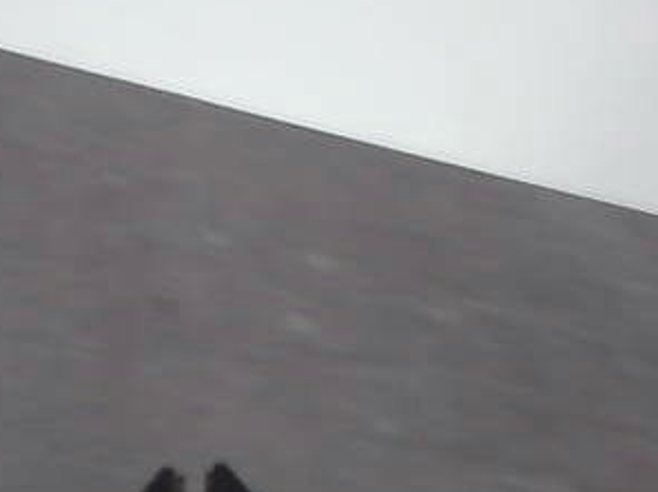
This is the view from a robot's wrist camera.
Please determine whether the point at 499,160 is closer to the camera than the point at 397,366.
Nope.

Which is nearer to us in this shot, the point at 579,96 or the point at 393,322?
point at 393,322

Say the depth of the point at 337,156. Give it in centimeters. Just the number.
75.7

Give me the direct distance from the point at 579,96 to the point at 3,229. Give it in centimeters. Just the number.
46.6

